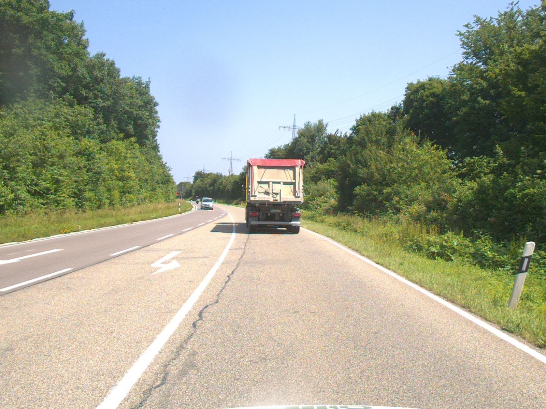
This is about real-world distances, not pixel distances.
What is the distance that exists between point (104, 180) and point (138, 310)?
136ft

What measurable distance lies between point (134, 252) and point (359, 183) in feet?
95.4

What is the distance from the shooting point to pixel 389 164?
1401 inches

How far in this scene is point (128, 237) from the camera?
70.5 ft

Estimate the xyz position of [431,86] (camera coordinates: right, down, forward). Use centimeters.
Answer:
(1759, -1246, 6024)

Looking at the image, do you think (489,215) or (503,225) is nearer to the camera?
(503,225)

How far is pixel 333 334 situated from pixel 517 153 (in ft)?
68.5

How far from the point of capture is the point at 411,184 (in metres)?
32.4

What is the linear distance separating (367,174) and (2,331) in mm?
34786

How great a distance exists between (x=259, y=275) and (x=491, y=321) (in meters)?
5.36

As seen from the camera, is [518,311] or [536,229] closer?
[518,311]

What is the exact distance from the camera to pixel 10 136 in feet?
93.7

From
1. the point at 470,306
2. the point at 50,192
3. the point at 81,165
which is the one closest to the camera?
the point at 470,306

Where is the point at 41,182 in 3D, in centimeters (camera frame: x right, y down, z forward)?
(-1291, -118, 3135)

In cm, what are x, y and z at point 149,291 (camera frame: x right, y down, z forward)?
(-206, 139, 933)

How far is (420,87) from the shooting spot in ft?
201

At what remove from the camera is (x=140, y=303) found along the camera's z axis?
825 centimetres

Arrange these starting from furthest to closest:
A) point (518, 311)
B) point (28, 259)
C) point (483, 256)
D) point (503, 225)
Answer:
1. point (503, 225)
2. point (483, 256)
3. point (28, 259)
4. point (518, 311)

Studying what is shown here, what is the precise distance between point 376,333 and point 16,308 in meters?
4.93

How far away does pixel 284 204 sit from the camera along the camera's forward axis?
2490 centimetres

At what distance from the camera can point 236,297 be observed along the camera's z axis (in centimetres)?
886

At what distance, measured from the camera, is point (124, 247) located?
17.6 metres

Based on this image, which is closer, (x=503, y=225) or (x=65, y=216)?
(x=503, y=225)
